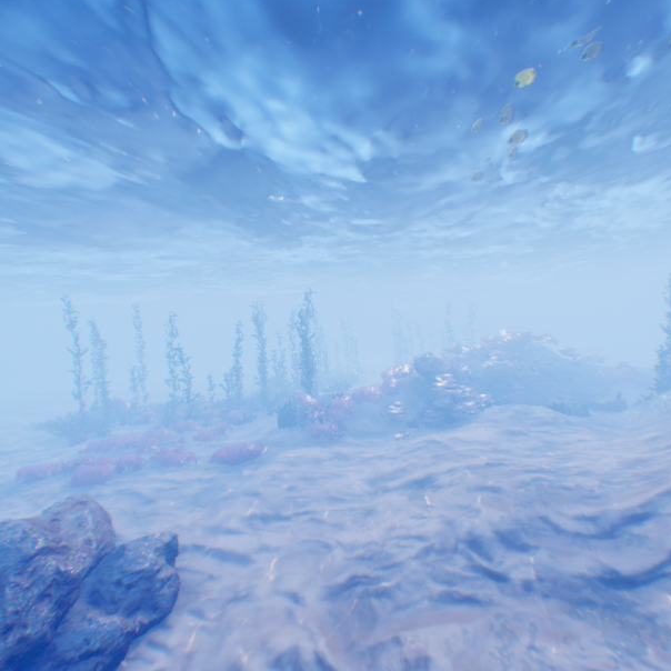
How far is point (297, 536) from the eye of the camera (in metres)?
9.58

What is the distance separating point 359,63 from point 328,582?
12.8m

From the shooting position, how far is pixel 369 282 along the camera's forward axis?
182 feet

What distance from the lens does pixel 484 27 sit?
859cm

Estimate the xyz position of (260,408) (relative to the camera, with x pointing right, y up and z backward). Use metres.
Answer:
(-5.55, -5.40, -26.46)

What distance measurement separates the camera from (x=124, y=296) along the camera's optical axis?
53.7 metres

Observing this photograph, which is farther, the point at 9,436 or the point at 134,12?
the point at 9,436

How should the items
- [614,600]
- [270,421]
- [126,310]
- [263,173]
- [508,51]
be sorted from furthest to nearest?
[126,310]
[270,421]
[263,173]
[508,51]
[614,600]

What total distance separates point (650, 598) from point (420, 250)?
30926mm

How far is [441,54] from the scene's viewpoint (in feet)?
30.9

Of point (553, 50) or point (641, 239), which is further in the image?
point (641, 239)

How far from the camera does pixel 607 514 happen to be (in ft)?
24.9

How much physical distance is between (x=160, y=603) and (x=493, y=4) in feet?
48.5

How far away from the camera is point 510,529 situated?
777cm

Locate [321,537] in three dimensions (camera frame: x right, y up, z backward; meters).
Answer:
(-0.36, -5.29, -9.36)

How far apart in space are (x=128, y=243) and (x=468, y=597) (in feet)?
92.6

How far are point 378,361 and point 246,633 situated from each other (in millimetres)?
53069

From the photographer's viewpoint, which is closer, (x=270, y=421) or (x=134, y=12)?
(x=134, y=12)

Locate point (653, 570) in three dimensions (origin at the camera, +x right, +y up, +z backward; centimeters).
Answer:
(551, -406, -614)

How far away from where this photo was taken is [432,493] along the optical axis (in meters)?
9.98

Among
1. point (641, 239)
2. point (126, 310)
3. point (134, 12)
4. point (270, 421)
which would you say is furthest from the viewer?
point (126, 310)

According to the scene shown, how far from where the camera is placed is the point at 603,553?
674cm

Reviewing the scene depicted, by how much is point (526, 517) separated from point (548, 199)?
66.3 ft
